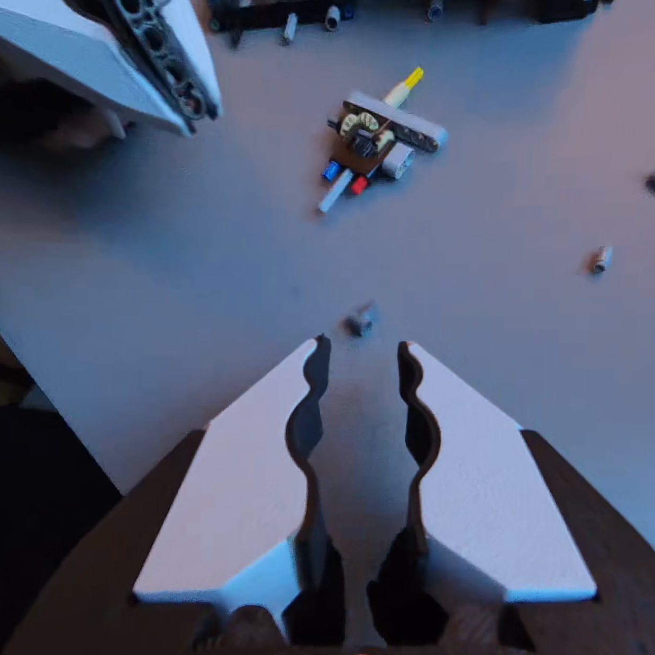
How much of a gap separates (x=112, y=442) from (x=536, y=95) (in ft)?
0.81

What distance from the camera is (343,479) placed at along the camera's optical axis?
15.2 cm

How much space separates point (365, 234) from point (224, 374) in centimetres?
8.8

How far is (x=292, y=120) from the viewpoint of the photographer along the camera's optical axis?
244 mm

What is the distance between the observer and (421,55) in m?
0.24

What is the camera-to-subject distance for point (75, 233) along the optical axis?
24.4cm

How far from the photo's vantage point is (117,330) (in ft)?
0.69

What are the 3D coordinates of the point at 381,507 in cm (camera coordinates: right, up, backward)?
(2.0, -6.6, -14.4)

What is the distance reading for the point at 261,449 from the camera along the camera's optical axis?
0.09m

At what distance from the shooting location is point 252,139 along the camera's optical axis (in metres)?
0.24

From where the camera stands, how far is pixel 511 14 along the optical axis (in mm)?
239

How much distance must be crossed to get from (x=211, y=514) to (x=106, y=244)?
0.20 metres

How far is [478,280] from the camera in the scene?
17.6cm

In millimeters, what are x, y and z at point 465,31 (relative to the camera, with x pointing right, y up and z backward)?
(74, 150, -242)

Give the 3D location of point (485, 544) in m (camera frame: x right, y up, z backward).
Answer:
(0.026, -0.036, -0.063)
